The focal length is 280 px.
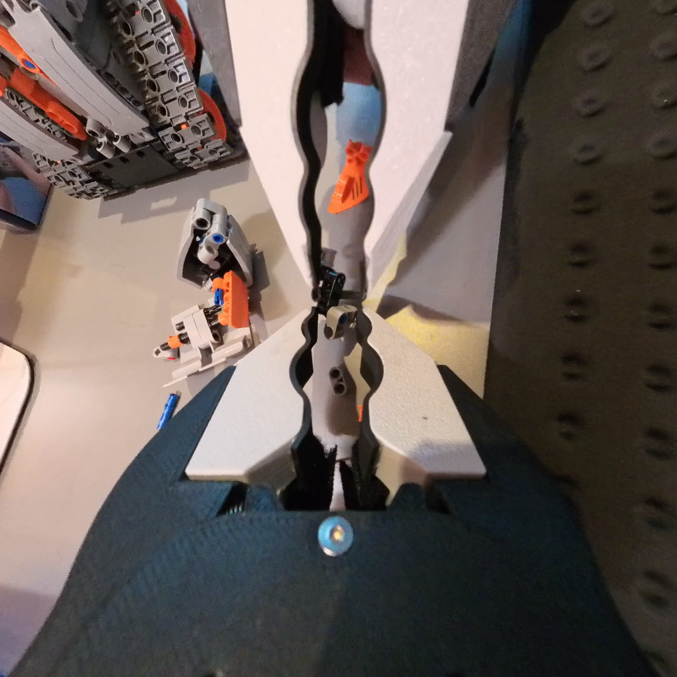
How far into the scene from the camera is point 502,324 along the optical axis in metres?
0.124

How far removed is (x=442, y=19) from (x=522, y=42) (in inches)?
4.71

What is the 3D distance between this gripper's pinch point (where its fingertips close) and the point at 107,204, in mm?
247

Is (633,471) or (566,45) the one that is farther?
(566,45)

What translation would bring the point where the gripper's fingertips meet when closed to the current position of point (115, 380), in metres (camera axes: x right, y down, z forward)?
(-0.164, 0.046, 0.057)

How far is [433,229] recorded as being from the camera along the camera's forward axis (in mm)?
152

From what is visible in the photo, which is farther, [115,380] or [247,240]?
[115,380]

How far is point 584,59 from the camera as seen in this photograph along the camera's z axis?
0.121 meters

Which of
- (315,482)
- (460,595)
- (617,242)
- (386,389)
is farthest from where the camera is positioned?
(315,482)

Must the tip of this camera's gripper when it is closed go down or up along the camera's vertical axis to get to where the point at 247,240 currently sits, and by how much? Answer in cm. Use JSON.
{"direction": "up", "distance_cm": 4.5}

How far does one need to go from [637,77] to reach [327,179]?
143 mm

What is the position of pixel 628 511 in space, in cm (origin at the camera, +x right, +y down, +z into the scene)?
(9.5, 5.7, 9.3)

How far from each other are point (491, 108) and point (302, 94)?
12.0 cm

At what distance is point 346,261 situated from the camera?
0.542 ft

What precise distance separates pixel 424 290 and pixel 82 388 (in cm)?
25.9

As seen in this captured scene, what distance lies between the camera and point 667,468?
0.301 feet

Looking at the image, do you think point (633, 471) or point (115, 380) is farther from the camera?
point (115, 380)

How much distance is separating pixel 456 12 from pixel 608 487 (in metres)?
0.148

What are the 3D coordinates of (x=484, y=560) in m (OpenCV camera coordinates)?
(0.024, 0.036, 0.046)

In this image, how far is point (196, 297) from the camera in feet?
0.647

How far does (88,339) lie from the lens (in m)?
0.226

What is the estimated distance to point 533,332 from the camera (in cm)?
11.3

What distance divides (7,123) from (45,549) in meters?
0.278

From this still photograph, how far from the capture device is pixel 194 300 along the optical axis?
19.8 centimetres

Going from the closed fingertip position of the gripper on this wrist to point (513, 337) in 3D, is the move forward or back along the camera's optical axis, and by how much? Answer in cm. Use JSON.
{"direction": "back", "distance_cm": 3.3}

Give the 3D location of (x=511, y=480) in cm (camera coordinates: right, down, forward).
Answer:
(3.7, 3.1, 6.1)

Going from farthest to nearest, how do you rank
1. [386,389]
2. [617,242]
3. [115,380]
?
[115,380], [617,242], [386,389]
